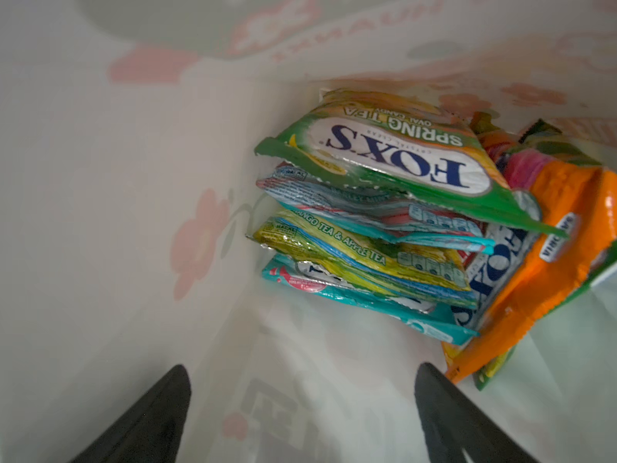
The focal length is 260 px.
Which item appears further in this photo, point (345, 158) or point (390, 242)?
point (390, 242)

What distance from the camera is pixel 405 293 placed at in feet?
0.53

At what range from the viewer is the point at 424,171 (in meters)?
0.14

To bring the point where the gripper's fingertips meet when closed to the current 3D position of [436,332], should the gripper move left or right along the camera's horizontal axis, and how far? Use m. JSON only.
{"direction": "right", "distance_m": 0.081}

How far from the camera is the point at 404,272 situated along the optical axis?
161mm

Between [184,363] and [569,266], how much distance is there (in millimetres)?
184

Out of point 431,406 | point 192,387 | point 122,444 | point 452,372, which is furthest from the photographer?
point 452,372

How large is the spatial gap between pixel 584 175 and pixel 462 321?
0.10m

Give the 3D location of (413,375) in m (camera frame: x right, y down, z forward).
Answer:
(0.064, 0.082, 0.159)

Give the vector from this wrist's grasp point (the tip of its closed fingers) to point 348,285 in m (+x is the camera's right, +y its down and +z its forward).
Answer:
(0.028, -0.018, 0.071)

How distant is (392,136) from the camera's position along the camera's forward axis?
148 millimetres

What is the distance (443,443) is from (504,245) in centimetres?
11.4

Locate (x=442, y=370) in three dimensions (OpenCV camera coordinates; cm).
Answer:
(8.8, 8.6, 17.2)

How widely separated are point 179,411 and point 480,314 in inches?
6.49

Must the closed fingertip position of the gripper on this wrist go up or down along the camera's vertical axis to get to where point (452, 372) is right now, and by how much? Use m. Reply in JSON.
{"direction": "down", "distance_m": 0.035}

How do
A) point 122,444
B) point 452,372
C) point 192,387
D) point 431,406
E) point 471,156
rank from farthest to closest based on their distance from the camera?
point 452,372, point 471,156, point 192,387, point 431,406, point 122,444

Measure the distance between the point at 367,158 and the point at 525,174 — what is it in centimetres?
8.9

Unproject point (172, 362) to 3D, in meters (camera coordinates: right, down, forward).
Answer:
(-0.057, 0.051, 0.107)

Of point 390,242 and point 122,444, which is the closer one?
point 122,444

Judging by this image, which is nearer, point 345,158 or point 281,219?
point 345,158

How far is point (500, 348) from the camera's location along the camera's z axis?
0.15 metres

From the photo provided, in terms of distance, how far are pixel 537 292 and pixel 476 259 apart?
0.113 ft

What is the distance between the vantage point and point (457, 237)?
15.2cm

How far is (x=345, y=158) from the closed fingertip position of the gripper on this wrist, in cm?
9.8

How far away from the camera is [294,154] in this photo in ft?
0.44

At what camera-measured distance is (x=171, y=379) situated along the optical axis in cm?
8.3

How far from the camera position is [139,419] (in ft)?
0.22
